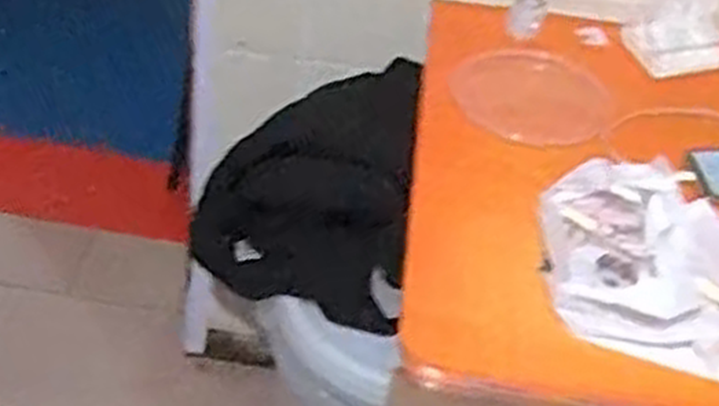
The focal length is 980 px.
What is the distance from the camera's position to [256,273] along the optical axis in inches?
51.95

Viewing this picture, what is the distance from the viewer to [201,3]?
1476 millimetres

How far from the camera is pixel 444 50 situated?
1.24 m

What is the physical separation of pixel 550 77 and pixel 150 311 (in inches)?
38.11

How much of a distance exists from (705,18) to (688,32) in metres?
0.04

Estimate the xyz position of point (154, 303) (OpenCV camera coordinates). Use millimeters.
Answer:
(-398, 194, 1855)

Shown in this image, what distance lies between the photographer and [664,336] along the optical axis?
89.5 cm

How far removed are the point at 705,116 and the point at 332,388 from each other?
56.0 cm

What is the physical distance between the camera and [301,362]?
1321 millimetres

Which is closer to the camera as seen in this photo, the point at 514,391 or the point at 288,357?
the point at 514,391

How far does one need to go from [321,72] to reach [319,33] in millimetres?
52

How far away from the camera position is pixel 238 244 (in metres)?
1.32

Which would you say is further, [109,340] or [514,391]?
[109,340]

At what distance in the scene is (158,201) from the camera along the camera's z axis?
2285 mm

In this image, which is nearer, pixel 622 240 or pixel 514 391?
pixel 514 391

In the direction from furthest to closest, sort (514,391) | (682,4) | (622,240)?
(682,4) → (622,240) → (514,391)

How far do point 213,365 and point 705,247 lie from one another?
109.6 centimetres

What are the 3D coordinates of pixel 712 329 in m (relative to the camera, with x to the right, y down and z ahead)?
(0.304, 0.112, 0.897)

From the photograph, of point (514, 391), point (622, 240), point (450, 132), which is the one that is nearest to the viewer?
point (514, 391)

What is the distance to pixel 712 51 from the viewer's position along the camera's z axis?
125.3 centimetres

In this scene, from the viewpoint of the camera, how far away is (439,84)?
1193 millimetres

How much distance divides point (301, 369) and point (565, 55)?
521 millimetres

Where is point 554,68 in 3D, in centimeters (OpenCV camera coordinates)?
(22.8, -15.9, 121.8)
